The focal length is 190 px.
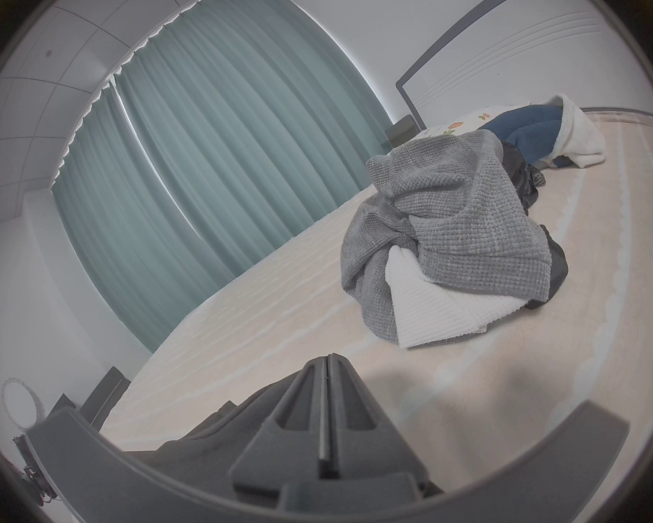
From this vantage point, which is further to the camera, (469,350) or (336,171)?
(336,171)

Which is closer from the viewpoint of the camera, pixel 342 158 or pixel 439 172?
pixel 439 172

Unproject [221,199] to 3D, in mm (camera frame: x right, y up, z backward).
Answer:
(-764, 450, -1218)

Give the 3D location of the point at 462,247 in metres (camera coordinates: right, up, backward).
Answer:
(0.078, 0.008, -0.094)

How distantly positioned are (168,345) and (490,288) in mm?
1152

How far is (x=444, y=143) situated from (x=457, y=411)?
0.220 metres

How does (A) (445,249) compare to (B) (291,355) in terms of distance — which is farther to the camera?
(B) (291,355)

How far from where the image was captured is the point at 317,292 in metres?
0.314

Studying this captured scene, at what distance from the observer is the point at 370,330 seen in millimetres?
179

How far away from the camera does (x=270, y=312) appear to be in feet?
1.171

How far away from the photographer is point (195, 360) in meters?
0.364

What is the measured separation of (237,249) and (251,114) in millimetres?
999

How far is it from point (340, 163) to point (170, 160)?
4.299 feet

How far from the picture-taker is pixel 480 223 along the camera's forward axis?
9.0 cm

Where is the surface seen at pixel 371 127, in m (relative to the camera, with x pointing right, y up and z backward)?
(0.344, 1.016, -1.218)

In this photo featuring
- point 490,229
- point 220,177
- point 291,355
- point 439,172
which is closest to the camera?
point 490,229

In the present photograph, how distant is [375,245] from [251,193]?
1283 millimetres

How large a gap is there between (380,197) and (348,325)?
0.503 feet

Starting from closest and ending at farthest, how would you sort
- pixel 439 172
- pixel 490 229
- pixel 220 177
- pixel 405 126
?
pixel 490 229 → pixel 439 172 → pixel 405 126 → pixel 220 177

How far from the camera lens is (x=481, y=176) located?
9.7cm

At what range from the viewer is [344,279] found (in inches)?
9.43

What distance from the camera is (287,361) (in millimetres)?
206

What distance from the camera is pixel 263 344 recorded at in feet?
0.885
